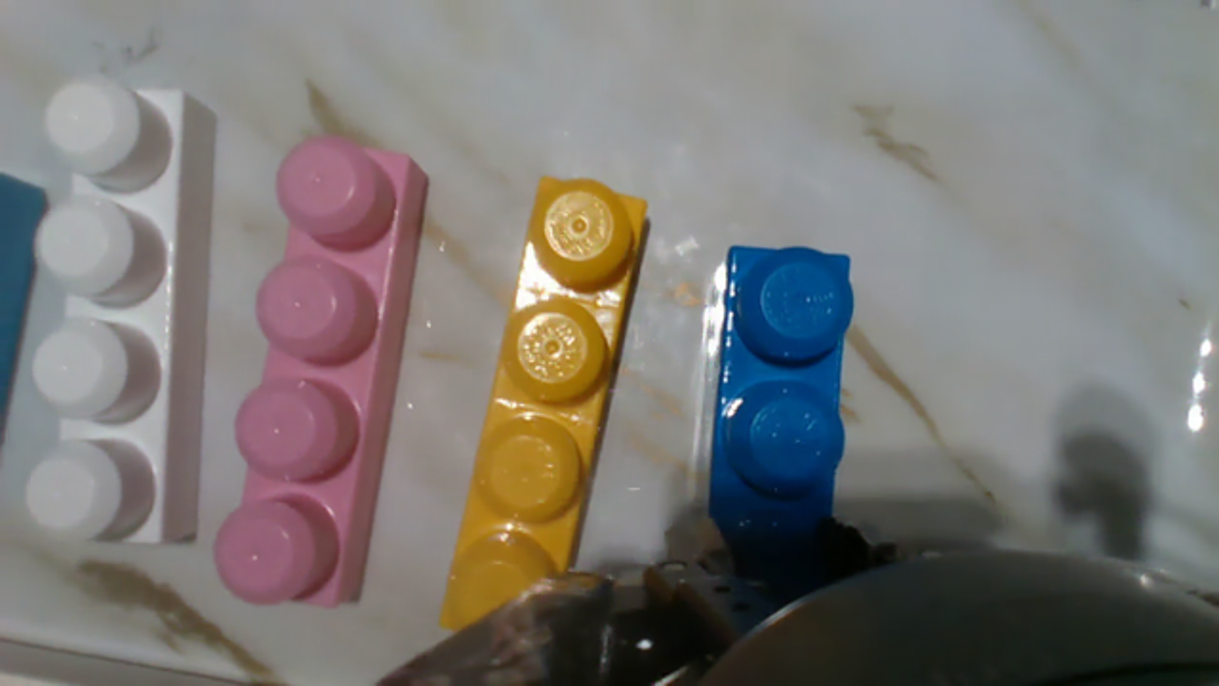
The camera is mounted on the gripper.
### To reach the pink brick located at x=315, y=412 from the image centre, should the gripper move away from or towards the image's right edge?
away from

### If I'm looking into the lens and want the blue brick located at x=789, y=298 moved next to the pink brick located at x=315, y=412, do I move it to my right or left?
right

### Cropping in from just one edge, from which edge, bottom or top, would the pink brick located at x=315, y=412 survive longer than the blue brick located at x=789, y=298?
top

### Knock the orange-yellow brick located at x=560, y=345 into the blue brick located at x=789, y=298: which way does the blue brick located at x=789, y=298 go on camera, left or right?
right

